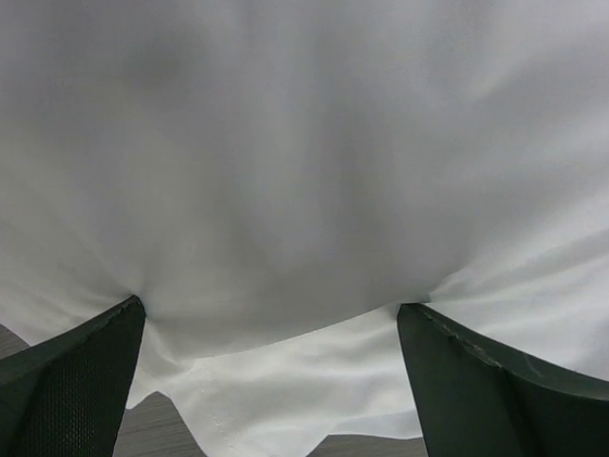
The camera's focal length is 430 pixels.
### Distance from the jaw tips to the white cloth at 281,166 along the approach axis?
0.006 meters

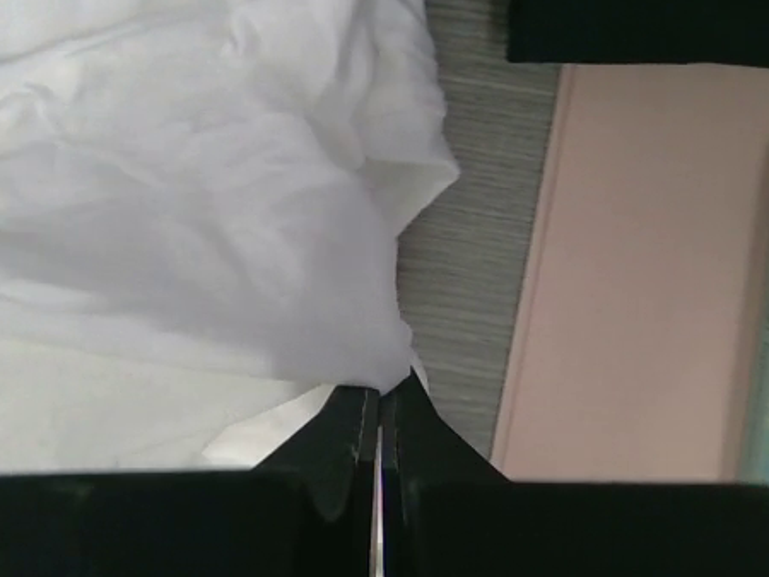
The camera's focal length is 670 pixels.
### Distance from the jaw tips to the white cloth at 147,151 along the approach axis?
0.053 meters

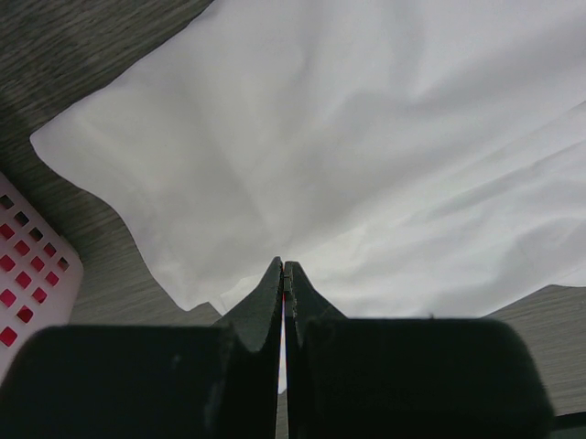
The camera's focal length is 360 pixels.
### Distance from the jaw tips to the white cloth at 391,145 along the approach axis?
0.055 meters

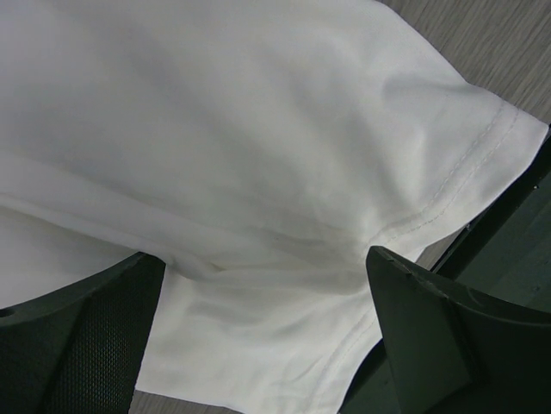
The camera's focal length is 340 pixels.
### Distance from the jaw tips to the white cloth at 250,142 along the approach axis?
0.021 meters

